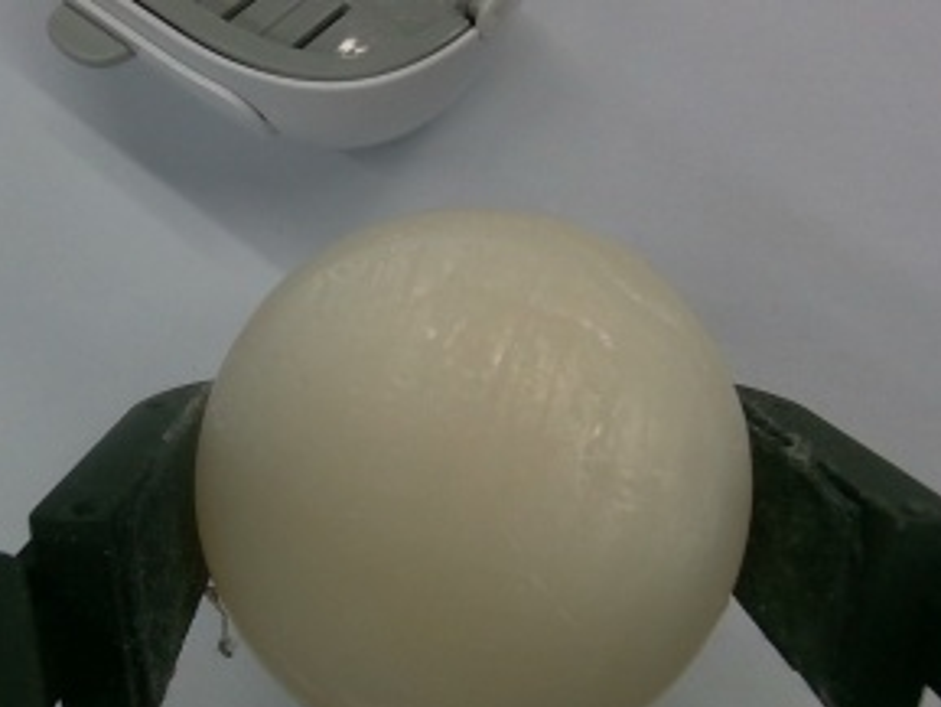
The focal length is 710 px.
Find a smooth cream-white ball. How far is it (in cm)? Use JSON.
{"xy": [473, 447], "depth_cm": 7.5}
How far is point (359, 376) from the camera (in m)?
0.08
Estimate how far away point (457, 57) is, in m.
0.14
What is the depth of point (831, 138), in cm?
17.0
